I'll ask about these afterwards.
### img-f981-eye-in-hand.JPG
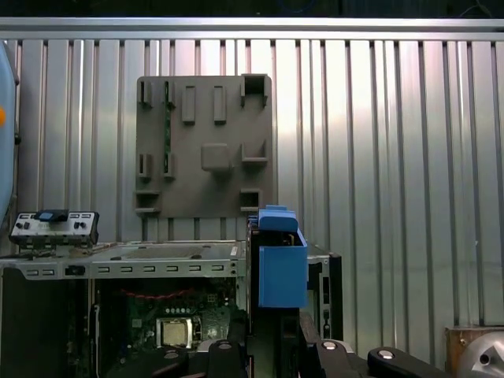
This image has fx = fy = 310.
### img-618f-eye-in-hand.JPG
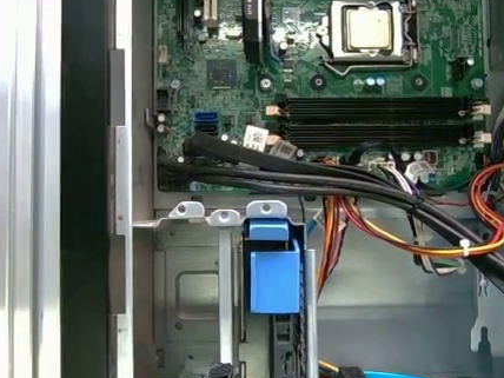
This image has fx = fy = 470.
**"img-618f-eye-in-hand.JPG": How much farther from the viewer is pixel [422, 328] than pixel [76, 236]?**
16.8 cm

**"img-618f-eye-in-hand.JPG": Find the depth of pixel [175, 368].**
34.4 cm

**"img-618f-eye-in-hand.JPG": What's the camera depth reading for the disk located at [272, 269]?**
19.7 cm

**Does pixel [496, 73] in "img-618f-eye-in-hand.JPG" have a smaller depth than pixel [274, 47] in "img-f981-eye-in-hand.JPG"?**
yes

